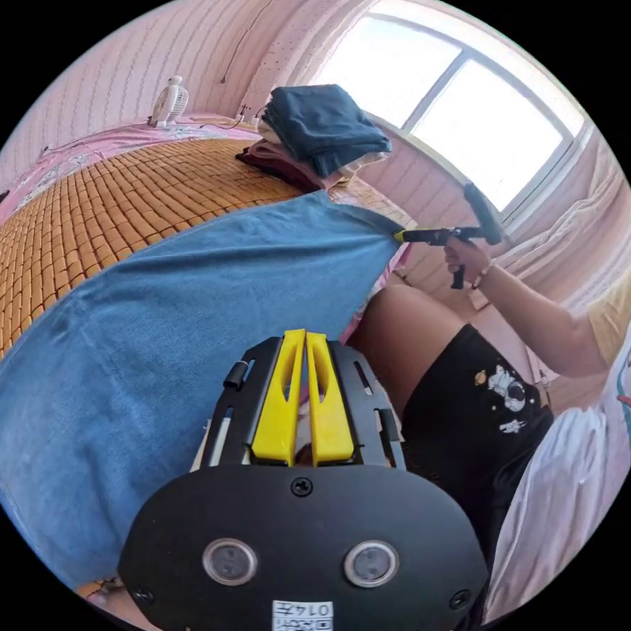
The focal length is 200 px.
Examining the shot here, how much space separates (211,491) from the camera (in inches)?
1.45

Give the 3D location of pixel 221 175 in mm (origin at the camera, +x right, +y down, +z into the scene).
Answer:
(-236, -365, 408)

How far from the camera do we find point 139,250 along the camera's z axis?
197 mm

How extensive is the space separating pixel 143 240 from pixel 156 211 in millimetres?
91

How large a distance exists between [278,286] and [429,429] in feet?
0.93

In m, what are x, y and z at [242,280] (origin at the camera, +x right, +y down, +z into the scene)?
(-0.092, -0.045, 0.240)

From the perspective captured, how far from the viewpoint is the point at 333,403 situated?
7.5cm

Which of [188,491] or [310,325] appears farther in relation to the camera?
[310,325]

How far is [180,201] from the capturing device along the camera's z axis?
29.5cm

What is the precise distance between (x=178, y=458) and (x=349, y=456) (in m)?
0.15

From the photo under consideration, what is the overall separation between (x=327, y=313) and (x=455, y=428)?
0.759ft

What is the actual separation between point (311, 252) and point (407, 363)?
234 mm

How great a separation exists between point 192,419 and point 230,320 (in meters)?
0.11

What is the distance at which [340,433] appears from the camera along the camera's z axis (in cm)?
6.4

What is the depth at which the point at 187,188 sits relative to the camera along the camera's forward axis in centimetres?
32.8

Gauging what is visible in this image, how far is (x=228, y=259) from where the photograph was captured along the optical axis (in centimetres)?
25.0

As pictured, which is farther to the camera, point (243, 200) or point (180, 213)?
point (243, 200)

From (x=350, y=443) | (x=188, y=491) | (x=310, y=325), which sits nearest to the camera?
(x=188, y=491)

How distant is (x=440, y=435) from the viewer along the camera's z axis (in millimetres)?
202

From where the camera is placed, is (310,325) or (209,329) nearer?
(209,329)

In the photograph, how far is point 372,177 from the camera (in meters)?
1.39

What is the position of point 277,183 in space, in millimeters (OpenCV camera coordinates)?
(-102, -370, 484)

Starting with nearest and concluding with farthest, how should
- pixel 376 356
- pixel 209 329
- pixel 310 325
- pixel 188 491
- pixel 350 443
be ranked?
pixel 188 491 < pixel 350 443 < pixel 209 329 < pixel 310 325 < pixel 376 356
